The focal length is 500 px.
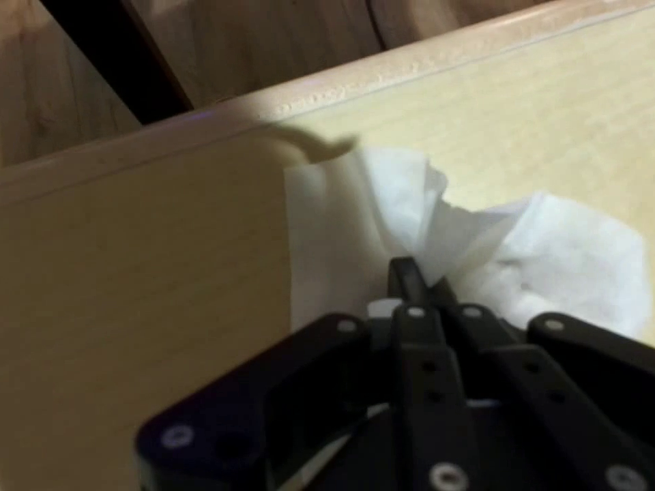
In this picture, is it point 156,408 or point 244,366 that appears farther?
point 156,408

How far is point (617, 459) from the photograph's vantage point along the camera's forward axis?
0.07m

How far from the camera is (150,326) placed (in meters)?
0.18

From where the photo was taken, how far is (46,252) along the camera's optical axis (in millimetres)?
193

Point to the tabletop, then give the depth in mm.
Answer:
[161, 287], 185 mm

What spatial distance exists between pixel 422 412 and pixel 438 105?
0.481 ft

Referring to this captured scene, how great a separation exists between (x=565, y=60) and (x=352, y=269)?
12.5 cm

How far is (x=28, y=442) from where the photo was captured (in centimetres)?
17.2

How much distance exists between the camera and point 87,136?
1113mm

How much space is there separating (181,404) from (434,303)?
0.07m

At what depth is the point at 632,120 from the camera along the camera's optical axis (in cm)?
19.2

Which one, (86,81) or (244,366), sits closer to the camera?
(244,366)

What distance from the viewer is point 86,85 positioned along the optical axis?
1157 millimetres

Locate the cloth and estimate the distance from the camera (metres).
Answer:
[572, 262], 0.159 metres

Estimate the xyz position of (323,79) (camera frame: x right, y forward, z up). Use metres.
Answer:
(-0.002, 0.211, 0.070)

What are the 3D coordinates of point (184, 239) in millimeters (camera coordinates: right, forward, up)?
(-54, 191, 2)

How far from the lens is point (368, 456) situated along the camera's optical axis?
0.08 meters

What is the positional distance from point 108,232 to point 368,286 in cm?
10.3

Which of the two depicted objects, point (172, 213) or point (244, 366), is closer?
point (244, 366)
